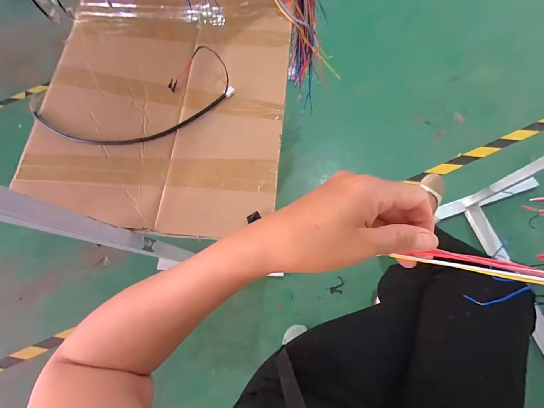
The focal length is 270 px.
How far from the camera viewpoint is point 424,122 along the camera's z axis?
1.053 m

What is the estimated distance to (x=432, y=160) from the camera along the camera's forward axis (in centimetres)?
107.2

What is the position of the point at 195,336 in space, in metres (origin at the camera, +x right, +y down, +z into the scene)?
(-0.261, 0.448, 0.906)

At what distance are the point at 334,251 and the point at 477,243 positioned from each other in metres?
1.033

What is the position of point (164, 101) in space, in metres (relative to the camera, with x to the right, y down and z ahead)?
(-0.210, -0.202, 0.524)

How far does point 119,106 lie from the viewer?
0.525 m

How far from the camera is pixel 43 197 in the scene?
0.446 metres

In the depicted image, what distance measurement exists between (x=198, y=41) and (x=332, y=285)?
0.840m

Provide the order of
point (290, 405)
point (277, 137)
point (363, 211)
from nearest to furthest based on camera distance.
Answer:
point (363, 211) → point (290, 405) → point (277, 137)

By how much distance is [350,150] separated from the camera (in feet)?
3.667

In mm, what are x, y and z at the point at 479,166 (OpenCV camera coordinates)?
(808, -147, 1040)

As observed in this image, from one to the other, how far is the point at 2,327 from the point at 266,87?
1.357 meters

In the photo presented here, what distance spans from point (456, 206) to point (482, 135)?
33.7cm

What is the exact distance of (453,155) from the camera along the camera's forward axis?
3.430ft

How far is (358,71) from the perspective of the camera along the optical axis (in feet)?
3.442

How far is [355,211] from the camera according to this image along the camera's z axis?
0.572ft

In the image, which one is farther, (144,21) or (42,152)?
(144,21)

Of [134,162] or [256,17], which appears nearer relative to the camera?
[134,162]

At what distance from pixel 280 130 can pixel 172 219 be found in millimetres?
249

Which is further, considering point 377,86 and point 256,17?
point 377,86

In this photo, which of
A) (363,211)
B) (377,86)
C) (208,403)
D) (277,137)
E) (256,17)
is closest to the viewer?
(363,211)

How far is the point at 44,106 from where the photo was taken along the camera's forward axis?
527 mm

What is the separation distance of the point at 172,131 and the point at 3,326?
1165 millimetres
